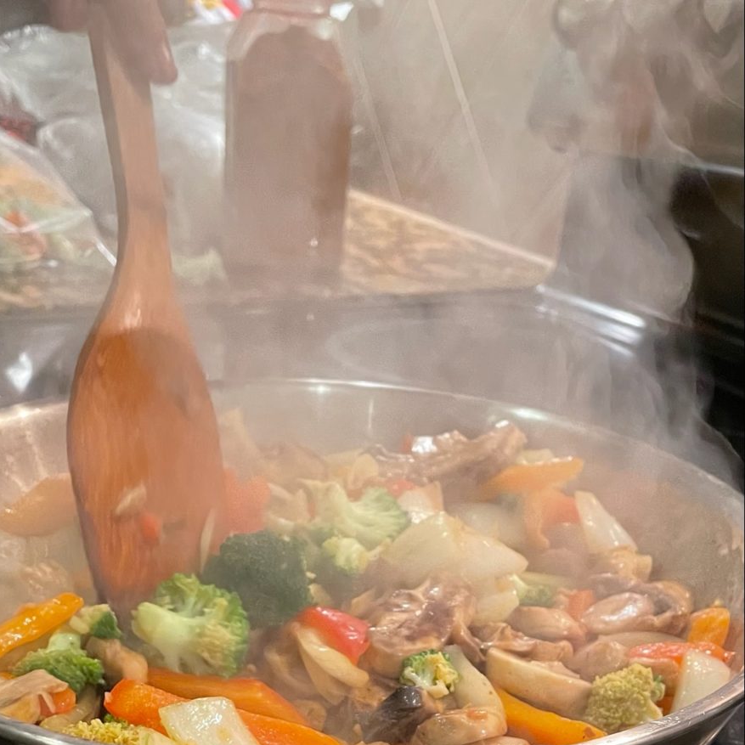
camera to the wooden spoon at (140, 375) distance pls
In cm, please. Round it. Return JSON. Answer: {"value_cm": 50}
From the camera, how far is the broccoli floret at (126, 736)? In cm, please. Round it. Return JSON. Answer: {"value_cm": 40}
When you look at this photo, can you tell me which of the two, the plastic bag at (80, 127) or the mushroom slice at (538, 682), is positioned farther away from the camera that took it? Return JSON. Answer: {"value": "plastic bag"}
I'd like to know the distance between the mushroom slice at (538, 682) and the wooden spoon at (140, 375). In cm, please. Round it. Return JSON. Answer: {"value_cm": 18}
